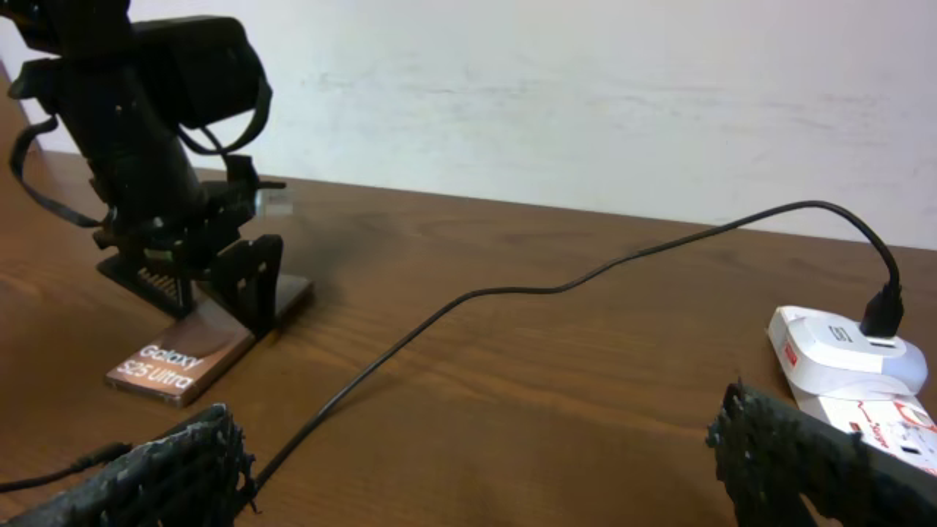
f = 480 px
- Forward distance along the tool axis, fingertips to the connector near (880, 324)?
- Approx. 178 mm
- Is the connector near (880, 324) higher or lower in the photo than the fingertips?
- Higher
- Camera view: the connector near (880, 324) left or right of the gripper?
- Right
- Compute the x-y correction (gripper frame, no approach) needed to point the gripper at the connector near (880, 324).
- Right: 256 mm, down: 85 mm
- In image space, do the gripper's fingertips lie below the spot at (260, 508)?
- No
